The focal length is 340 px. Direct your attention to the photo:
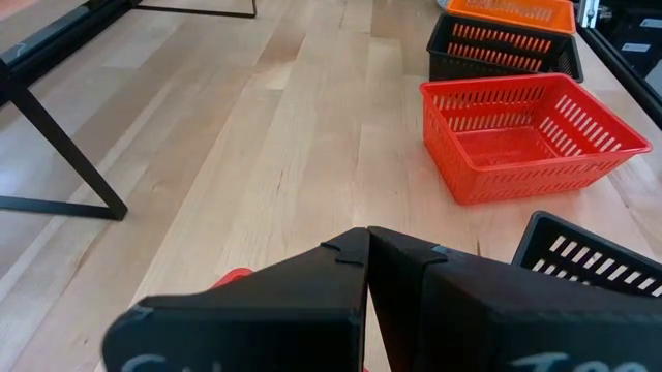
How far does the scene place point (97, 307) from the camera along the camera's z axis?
0.692ft

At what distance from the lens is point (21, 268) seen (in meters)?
0.23

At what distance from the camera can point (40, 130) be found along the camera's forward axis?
7.47 inches

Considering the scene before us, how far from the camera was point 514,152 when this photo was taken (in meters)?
0.33

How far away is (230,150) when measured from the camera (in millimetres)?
312

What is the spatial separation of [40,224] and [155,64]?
0.23 meters

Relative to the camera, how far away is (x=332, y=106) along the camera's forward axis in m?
0.36

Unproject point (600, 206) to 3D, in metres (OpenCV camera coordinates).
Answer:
(0.231, 0.015, 0.288)

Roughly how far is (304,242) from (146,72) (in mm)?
299

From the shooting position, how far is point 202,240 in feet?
0.81

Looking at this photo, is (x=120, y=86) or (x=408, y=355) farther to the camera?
(x=120, y=86)

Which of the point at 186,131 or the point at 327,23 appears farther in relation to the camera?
the point at 327,23

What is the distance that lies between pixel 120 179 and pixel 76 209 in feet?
0.13

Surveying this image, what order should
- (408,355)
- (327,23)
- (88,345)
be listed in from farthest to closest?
(327,23) → (88,345) → (408,355)

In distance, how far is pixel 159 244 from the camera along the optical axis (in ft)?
0.80

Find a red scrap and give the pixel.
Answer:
[233, 278]

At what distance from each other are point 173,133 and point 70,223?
0.12 m

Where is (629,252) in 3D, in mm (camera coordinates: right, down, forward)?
(167, 36, 187)
